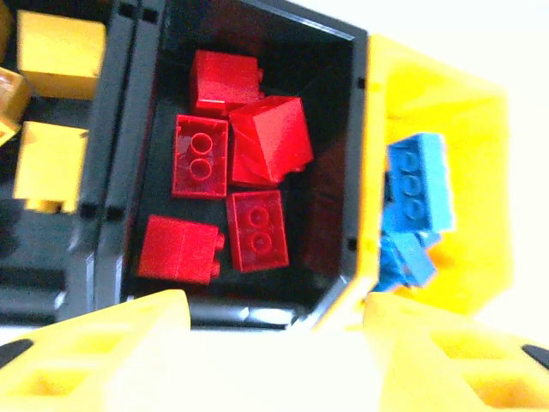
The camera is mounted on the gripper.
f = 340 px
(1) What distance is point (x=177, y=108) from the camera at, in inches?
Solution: 8.7 in
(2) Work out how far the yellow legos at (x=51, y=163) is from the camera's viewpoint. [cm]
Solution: 16.6 cm
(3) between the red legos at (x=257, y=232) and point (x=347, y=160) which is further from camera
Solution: the red legos at (x=257, y=232)
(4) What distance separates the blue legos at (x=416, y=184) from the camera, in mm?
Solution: 219 mm
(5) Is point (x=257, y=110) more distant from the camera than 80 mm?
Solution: yes
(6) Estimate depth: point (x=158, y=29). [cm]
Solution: 14.8 cm
